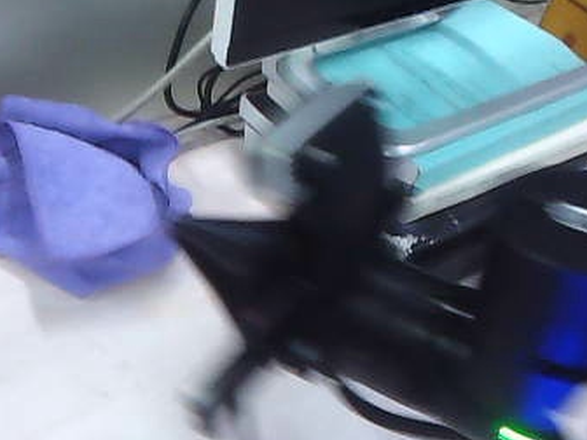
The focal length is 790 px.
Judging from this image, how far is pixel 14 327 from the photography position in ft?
1.669

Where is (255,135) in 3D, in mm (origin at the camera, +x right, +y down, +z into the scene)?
(-32, -72, 668)

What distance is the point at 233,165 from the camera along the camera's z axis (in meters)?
0.675

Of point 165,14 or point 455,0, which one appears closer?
point 455,0

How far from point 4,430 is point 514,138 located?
422 mm

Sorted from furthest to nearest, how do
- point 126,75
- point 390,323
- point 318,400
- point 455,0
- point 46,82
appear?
point 126,75 > point 46,82 > point 455,0 > point 318,400 > point 390,323

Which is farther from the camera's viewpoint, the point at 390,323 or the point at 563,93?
the point at 563,93

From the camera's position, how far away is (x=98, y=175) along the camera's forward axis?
541 mm

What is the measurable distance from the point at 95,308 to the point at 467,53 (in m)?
0.377

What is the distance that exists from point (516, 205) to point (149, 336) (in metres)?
0.307

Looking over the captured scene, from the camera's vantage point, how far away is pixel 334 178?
0.313m

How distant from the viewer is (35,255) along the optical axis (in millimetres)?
535

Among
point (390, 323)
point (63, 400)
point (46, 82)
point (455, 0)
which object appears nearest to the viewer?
point (390, 323)

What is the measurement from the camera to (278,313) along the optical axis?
341 millimetres

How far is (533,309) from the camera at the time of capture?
0.887ft

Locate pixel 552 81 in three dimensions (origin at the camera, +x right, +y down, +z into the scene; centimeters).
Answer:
(21.2, -11.4, 66.2)

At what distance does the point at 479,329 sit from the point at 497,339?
1.2 cm

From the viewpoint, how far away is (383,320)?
1.082ft

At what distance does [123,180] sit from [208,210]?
0.100m

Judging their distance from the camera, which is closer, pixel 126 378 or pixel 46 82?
pixel 126 378

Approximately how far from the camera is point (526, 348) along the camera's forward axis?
27.8cm

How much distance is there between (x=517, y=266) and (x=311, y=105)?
9.9 cm

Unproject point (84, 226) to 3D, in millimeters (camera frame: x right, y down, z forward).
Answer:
(-139, 4, 520)
